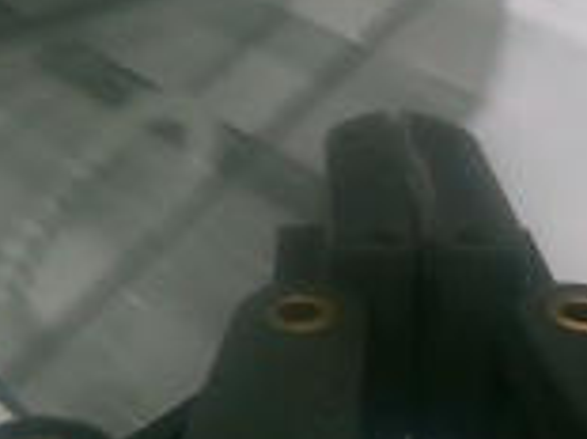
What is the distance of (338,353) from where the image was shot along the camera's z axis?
7.0 cm

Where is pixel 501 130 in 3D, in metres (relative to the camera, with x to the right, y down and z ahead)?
(0.045, -0.019, 0.176)

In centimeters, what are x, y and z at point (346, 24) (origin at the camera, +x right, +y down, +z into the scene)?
(1.4, -5.0, 20.7)

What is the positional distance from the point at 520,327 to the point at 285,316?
0.83 inches

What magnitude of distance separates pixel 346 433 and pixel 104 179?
0.137 m

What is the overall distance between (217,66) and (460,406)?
14.0cm

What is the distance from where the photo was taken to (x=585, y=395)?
63 mm

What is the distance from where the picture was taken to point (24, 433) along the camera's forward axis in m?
0.065

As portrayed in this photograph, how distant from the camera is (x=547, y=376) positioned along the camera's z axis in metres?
0.066

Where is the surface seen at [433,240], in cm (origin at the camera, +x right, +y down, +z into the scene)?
(1.4, 0.2, 8.1)

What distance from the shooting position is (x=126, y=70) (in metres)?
0.208

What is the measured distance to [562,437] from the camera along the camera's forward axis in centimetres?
6.2

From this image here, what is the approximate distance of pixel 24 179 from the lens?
19.1 centimetres

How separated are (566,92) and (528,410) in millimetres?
126

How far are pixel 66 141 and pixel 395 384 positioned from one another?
0.135m

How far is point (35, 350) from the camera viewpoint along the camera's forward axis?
16.3 cm

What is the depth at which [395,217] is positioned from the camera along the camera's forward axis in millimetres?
87
